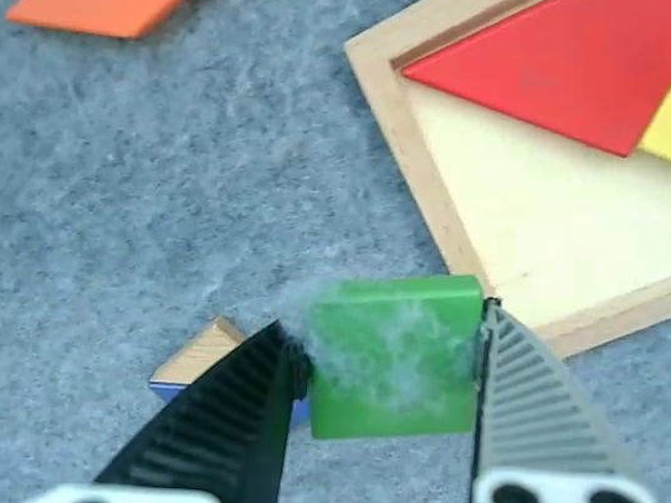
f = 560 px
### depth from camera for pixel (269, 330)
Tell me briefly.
Measured from the camera, pixel (269, 330) is 4.7 inches away.

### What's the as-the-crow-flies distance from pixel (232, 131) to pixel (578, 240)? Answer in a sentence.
Measured in 3D, the distance from pixel (232, 131) to pixel (578, 240) is 4.3 inches.

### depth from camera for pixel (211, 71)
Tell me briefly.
Pixel (211, 71) is at a depth of 6.3 inches.

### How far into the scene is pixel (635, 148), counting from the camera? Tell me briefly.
The distance from the camera to pixel (635, 148) is 6.3 inches.

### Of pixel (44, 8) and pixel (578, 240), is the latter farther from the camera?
yes

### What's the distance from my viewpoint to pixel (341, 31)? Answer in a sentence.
The distance between the camera and pixel (341, 31) comes out to 6.0 inches.

